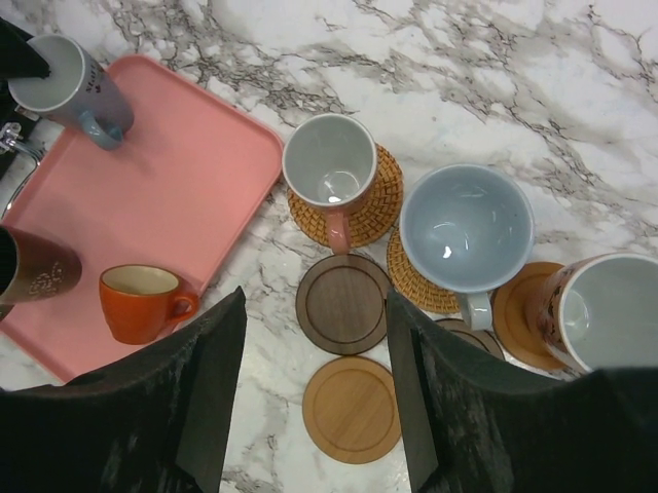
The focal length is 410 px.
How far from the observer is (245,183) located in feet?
1.272

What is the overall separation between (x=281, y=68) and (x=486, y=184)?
0.245m

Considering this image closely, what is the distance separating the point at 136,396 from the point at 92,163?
0.420 metres

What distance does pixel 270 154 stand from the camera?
0.388 meters

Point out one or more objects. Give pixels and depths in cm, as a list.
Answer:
- pale blue cup [465,228]: 33.0 cm
- small orange cup [139,301]: 32.1 cm
- pink mug [329,162]: 35.4 cm
- patterned white cup [607,313]: 30.8 cm

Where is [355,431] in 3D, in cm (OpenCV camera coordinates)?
(2.0, 15.7, 34.5)

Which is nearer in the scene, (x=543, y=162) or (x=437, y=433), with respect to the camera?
(x=437, y=433)

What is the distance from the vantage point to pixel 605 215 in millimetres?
350

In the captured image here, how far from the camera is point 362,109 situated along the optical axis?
0.388 meters

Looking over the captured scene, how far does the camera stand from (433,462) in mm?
82

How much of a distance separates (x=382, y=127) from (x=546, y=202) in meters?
0.163

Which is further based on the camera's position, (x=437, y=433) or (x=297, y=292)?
(x=297, y=292)

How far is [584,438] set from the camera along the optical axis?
0.126ft

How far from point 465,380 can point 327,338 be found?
0.296 metres

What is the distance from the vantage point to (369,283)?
36.0cm

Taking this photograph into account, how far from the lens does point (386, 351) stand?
1.170 ft

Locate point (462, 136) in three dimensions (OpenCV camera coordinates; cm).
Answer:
(12.1, -10.5, 37.4)
